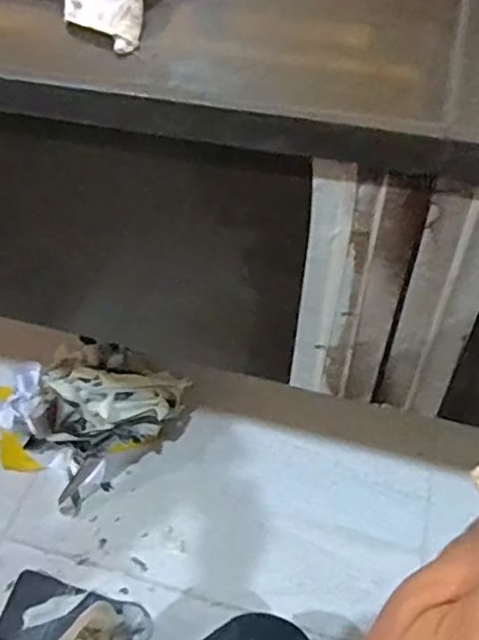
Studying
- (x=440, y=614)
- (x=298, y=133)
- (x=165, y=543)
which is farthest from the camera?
(x=165, y=543)

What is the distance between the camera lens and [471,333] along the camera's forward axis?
300mm

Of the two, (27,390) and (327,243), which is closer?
(327,243)

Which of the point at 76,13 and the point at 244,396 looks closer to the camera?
the point at 76,13

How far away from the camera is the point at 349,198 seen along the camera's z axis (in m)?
0.258

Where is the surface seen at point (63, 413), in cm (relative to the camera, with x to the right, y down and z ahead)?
(-26.8, 14.1, 95.1)

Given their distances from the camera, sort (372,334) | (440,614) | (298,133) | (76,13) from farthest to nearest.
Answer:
(372,334)
(76,13)
(298,133)
(440,614)

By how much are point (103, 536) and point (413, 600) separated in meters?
0.848

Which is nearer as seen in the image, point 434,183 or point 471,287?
point 434,183

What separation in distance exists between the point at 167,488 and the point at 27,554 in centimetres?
22.3

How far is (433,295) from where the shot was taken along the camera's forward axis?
0.938ft

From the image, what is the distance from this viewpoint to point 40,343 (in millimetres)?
1617

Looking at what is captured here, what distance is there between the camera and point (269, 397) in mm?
1042

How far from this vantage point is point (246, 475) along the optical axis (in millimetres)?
977

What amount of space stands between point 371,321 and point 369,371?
45 millimetres

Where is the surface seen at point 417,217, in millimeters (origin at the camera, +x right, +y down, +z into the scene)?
(74, -43, 254)

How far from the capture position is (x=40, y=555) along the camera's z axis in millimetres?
933

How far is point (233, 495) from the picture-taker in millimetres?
963

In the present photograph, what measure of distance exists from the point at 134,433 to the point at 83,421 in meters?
0.082

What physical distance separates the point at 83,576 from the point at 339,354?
73.3 cm

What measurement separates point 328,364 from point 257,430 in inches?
27.29

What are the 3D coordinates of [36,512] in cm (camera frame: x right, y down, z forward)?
(-31.1, 29.4, 96.6)

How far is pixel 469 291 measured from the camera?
279 mm
